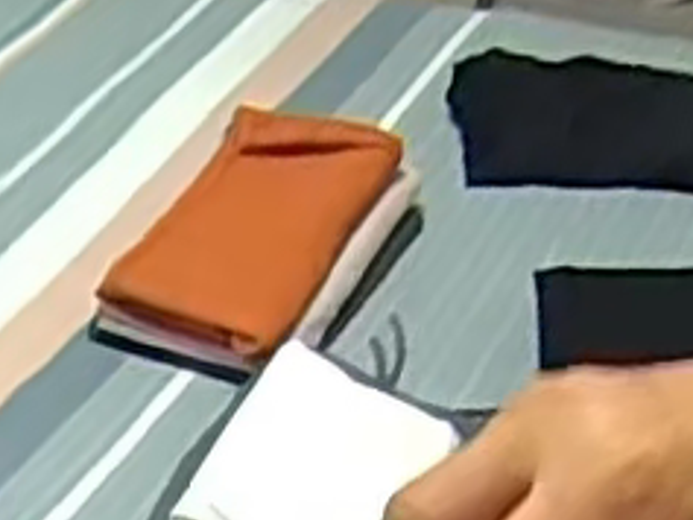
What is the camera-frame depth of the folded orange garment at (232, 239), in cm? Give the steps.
Edge pixels: (358, 122), (172, 354)
True size across the line of sight ~ 24.8 cm
Size in the image = sqrt((358 - 172)**2 + (354 - 122)**2) = 297 px
Focal length ~ 1660 px
Depth = focal length * true size / size in the image = 1660 * 24.8 / 297 = 138.6 cm
